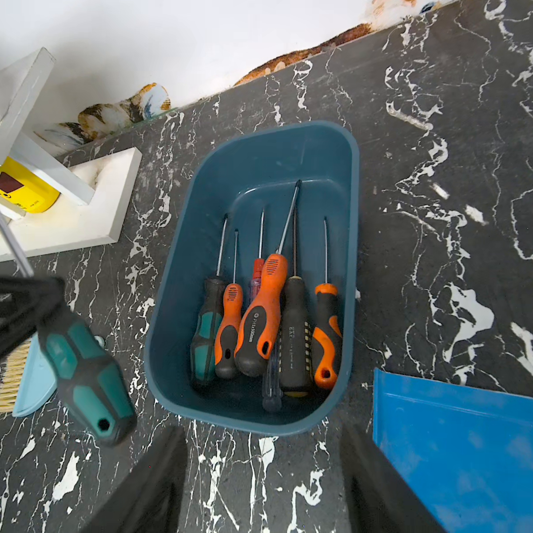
how far away is the blue dustpan seen at (x=505, y=463) from the camera in this shot
Report lengths in cm. No need to be exact.
Answer: 19 cm
What's the along-axis gap between the gripper tips and the orange-handled screwdriver seen at (x=233, y=296) (cm)? No need to be exact.
Answer: 18 cm
Gripper-to-blue dustpan seen at (x=505, y=463) alignment offset, please. Report lengths in cm. No need to be exact.
Answer: 15 cm right and 10 cm down
Can you see if the orange-handled screwdriver seen at (x=233, y=296) is left of the fingertips? Yes or no?
Answer: yes
